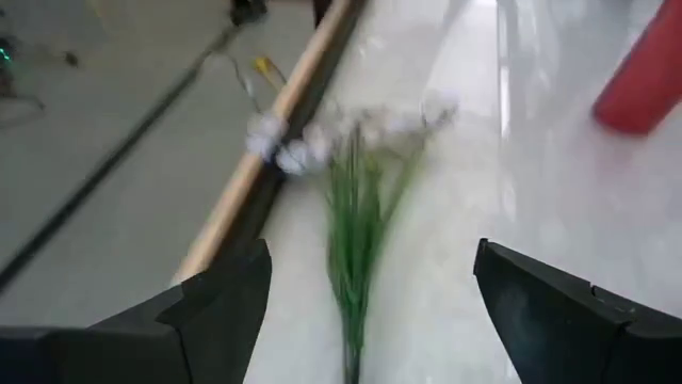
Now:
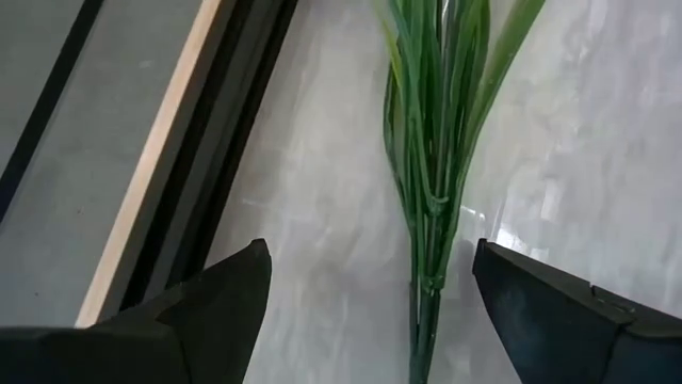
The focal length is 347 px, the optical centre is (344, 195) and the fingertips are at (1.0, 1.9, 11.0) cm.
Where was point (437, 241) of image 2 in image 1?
[355, 320]
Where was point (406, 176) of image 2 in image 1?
[337, 284]
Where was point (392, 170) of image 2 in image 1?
[331, 283]
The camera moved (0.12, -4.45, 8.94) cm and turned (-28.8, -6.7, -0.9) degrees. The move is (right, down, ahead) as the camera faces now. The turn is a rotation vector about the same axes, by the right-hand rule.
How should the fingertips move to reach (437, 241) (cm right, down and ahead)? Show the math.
Match in image 1: (355, 320)
Lens distortion: small
With the camera's turn undone = (355, 320) rotated by (28.8, 6.7, 0.9) degrees = (395, 141)
Parallax in y = 141 - 241 = -100 px
Pixels from centre = 141 - 195 = -54 px
Depth = (focal length * move down - pixels from centre * move ahead) / parallax = (347 * (-4.45) - (-54) * 8.94) / (-100) = (-1544.15 - (-482.76)) / (-100) = -1061.39 / (-100) = 10.6 cm
Right of the camera = (x - centre x) * depth / focal length = (437 - 344) * 10.6 / 347 = 2.8 cm
Down from the camera = (y - centre y) * depth / focal length = (241 - 195) * 10.6 / 347 = 1.4 cm
Offset = (right, down, depth) - fingertips = (2.8, 1.4, 10.6) - (1.0, 1.9, 11.0) = (1.8, -0.5, -0.4) cm
Between the fingers? yes
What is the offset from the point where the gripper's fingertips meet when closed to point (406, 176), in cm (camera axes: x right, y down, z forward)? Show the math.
Match in image 1: (337, 284)
Lens distortion: small
With the camera's turn undone = (337, 284) rotated by (28.8, 6.7, 0.9) degrees = (379, 106)
Parallax in y = 106 - 176 = -70 px
Pixels from centre = 106 - 195 = -89 px
Depth = (focal length * move down - pixels from centre * move ahead) / parallax = (347 * (-4.45) - (-89) * 8.94) / (-70) = (-1544.15 - (-795.66)) / (-70) = -748.49 / (-70) = 10.7 cm
Right of the camera = (x - centre x) * depth / focal length = (406 - 344) * 10.7 / 347 = 1.9 cm
Down from the camera = (y - centre y) * depth / focal length = (176 - 195) * 10.7 / 347 = -0.6 cm
Offset = (right, down, depth) - fingertips = (1.9, -0.6, 10.7) - (1.0, 1.9, 11.0) = (0.9, -2.5, -0.3) cm
Between the fingers? no
